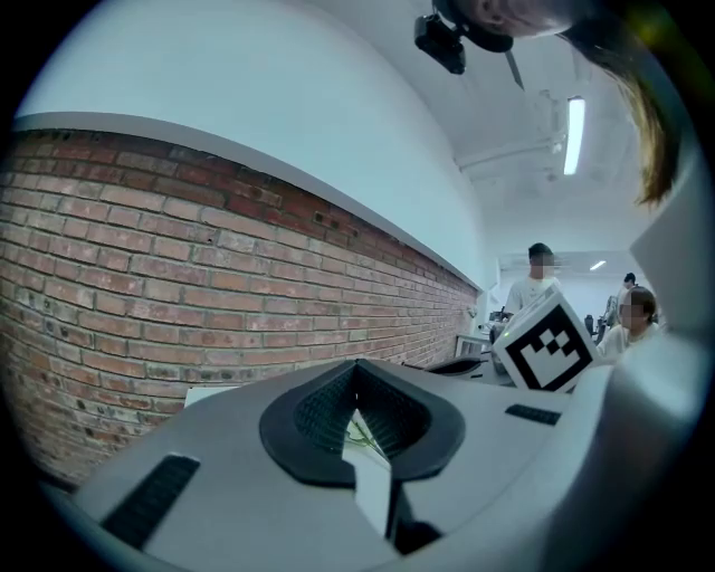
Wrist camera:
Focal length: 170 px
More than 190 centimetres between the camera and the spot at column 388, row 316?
Nope.

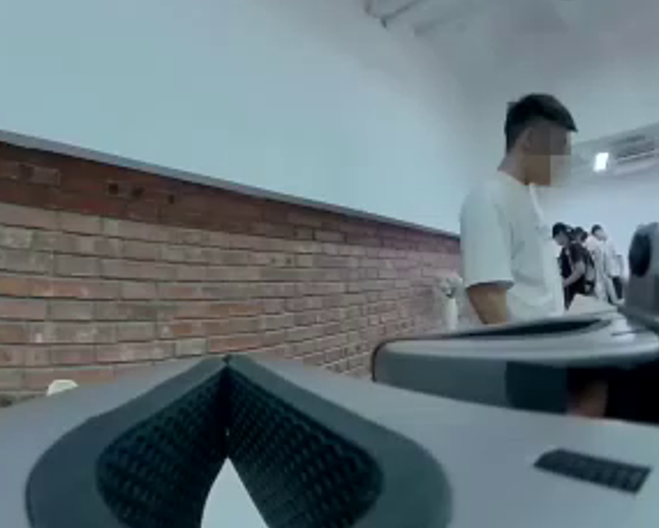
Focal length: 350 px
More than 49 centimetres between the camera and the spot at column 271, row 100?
Yep.

